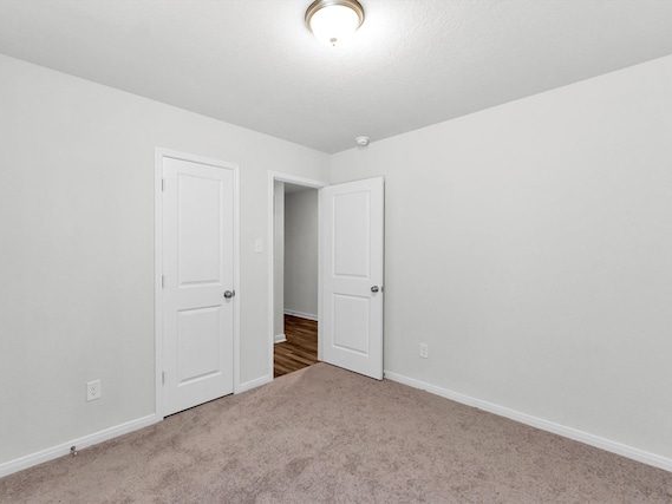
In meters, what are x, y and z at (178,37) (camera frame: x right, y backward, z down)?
(-0.83, -1.79, -1.14)

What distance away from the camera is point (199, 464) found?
2.03m

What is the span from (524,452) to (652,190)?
182 cm

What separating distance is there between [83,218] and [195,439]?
1669 millimetres

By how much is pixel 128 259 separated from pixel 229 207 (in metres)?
0.90

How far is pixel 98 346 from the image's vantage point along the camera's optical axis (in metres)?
2.32

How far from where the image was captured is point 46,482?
192 cm

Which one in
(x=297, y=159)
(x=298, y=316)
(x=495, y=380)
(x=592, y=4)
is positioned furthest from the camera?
(x=298, y=316)

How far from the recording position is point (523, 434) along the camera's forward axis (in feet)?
7.38

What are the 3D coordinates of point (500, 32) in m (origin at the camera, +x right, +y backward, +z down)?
(0.86, -1.67, -1.15)

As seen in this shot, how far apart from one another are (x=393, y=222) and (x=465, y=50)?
1676 millimetres

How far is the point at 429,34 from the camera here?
171cm

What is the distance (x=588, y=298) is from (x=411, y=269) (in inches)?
55.0

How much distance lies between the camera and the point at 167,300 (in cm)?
263

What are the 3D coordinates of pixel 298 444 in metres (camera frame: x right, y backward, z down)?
(-0.25, -2.20, 1.29)

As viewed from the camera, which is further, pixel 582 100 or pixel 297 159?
pixel 297 159

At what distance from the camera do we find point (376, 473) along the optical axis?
1.89 m

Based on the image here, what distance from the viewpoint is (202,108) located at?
8.82ft

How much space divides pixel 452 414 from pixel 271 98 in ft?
9.28

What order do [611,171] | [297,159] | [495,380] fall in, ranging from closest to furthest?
[611,171], [495,380], [297,159]

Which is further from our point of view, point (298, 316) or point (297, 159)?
point (298, 316)

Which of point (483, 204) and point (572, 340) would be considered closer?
point (572, 340)

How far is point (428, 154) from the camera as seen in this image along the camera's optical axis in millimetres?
2990
